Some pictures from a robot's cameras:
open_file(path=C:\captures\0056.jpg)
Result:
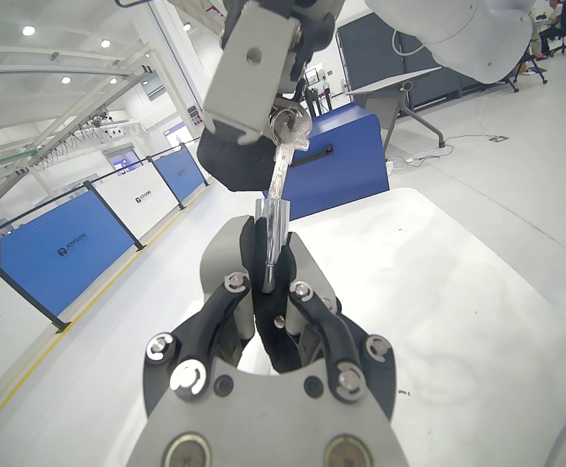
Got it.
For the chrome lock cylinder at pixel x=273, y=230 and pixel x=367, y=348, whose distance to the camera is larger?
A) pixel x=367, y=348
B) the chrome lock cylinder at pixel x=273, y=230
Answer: B) the chrome lock cylinder at pixel x=273, y=230
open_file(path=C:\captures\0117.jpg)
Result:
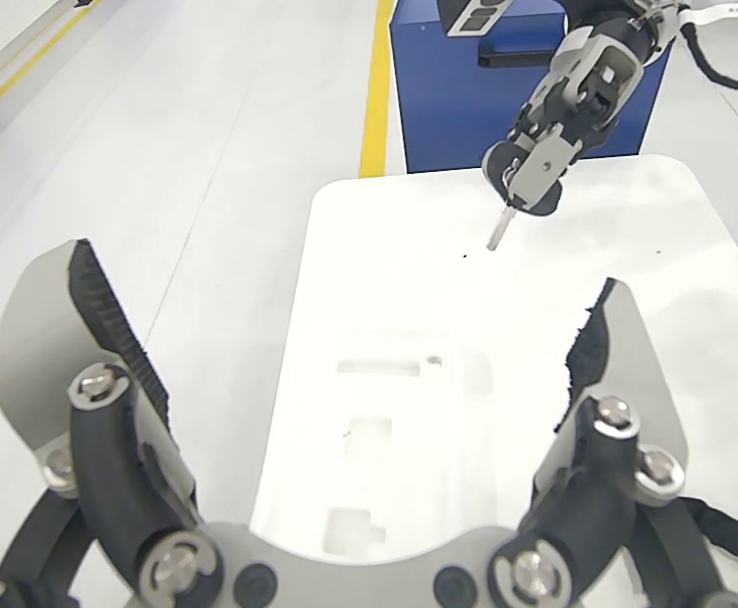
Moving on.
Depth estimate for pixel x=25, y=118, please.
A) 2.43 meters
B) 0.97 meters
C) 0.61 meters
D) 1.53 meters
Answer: A) 2.43 meters
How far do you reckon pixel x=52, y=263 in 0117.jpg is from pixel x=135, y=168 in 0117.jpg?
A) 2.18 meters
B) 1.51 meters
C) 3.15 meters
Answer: A) 2.18 meters
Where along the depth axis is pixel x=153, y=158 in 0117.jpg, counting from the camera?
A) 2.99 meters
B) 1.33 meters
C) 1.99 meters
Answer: C) 1.99 meters
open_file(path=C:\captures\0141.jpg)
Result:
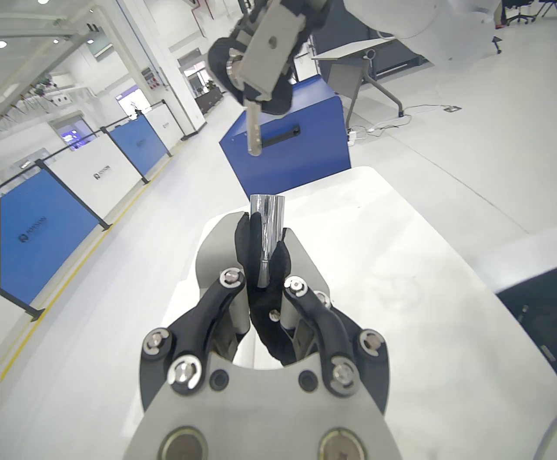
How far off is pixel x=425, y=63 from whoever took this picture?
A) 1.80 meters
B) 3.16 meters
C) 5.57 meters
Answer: B) 3.16 meters
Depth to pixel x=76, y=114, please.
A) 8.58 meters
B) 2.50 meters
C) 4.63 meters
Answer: C) 4.63 meters
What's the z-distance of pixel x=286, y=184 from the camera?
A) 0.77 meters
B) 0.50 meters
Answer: A) 0.77 meters
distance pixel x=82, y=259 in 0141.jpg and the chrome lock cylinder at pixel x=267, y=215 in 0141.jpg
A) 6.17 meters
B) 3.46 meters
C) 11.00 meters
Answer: B) 3.46 meters
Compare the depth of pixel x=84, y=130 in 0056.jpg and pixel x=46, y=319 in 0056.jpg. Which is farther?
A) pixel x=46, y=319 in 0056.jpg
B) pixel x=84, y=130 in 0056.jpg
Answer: B) pixel x=84, y=130 in 0056.jpg
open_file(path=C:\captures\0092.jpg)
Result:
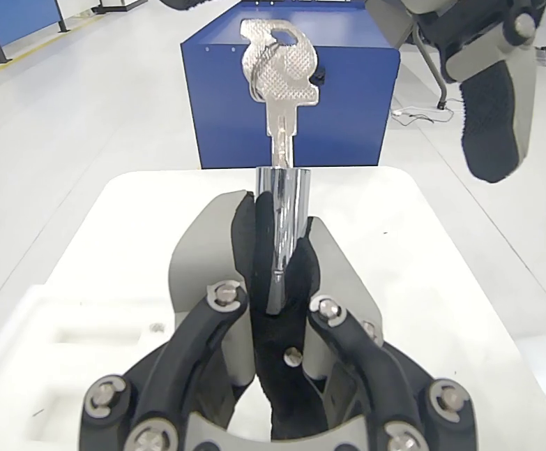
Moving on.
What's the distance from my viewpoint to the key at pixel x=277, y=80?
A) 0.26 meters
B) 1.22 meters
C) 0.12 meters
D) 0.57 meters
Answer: C) 0.12 meters
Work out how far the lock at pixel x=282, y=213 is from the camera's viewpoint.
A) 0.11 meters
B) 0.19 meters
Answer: A) 0.11 meters
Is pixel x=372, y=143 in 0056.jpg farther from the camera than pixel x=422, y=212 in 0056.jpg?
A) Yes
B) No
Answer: A) Yes
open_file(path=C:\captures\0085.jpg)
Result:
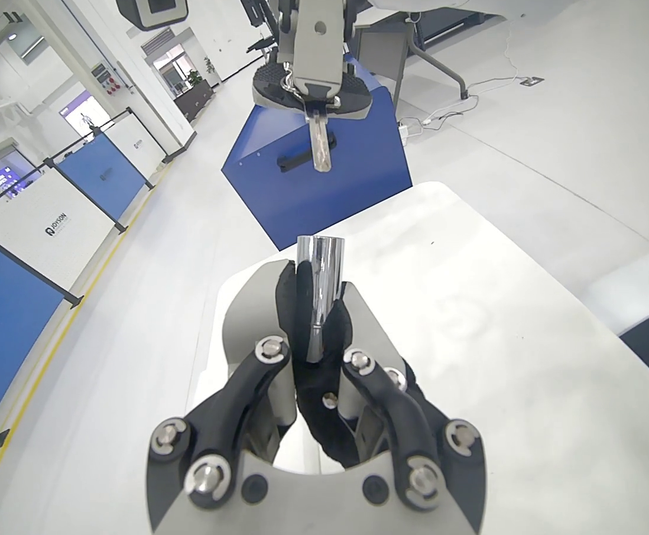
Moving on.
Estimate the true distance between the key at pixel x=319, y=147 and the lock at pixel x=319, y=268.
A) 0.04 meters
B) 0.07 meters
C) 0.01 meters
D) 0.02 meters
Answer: B) 0.07 meters
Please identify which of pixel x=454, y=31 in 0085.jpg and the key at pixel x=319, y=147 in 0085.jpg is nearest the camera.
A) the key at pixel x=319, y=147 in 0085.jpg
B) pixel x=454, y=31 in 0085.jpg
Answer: A) the key at pixel x=319, y=147 in 0085.jpg
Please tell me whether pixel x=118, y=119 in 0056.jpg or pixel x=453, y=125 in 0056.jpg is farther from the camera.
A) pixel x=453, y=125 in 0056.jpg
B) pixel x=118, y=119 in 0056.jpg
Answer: B) pixel x=118, y=119 in 0056.jpg
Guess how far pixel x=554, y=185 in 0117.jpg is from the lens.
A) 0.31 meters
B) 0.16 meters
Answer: A) 0.31 meters
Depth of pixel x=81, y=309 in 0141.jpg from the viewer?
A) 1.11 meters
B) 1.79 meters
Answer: B) 1.79 meters
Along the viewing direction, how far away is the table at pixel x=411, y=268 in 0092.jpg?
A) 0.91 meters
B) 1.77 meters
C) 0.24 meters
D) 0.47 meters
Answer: D) 0.47 meters
